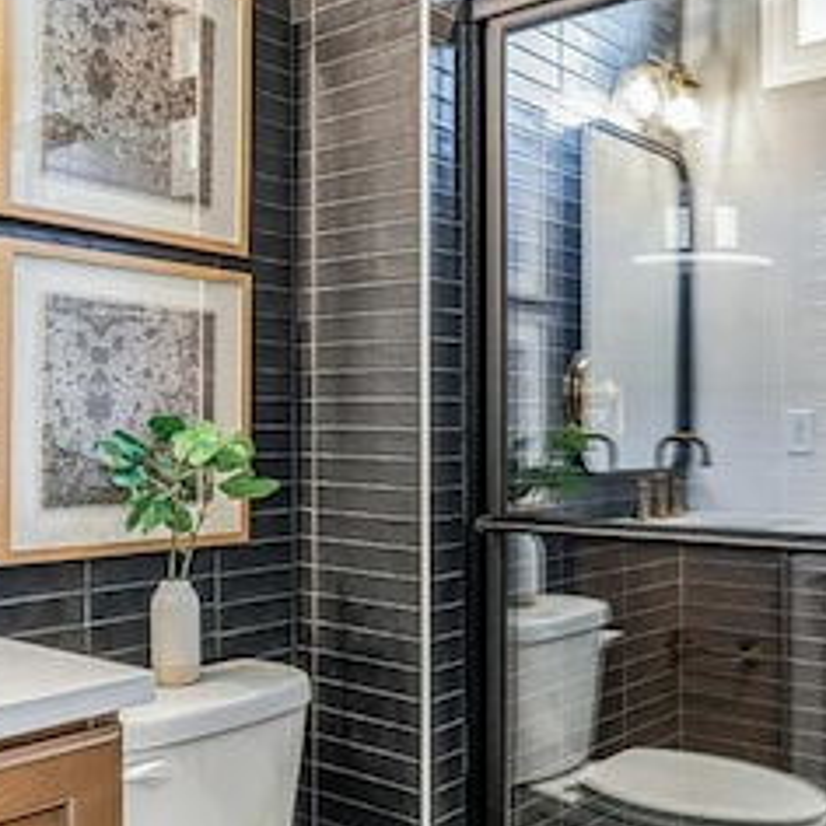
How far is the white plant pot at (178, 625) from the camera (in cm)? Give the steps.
Edge pixels: (176, 577), (175, 687)
Physical size: about 16.2 cm
Size in pixels = sqrt((176 - 175)^2 + (687 - 577)^2) = 110 px
Focal length: about 1100 px
Depth = focal length * physical size / size in pixels = 1100 * 16.2 / 110 = 162.0 cm
